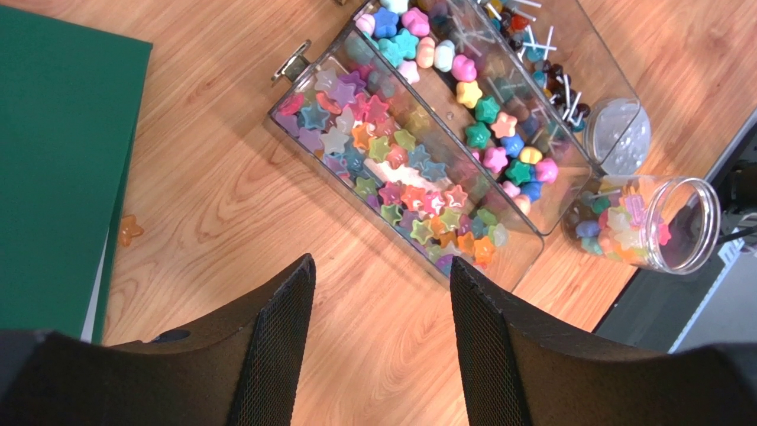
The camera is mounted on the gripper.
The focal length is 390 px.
Could you tell me how far to the left or right the green book at pixel (x=53, y=168) is from the fingers? (in centimeters)
left by 18.6
Along the gripper's forward direction, how far do the fingertips have left to the green book at pixel (x=53, y=168)? (in centimeters) Leave out the unit.
7.5
Is the trays at pixel (x=424, y=212) leftward or rightward of the gripper?
right
From the fingertips, how far forward (along the gripper axis) is the trays at pixel (x=424, y=212)? (in centimeters) Leave out the unit.
12.3
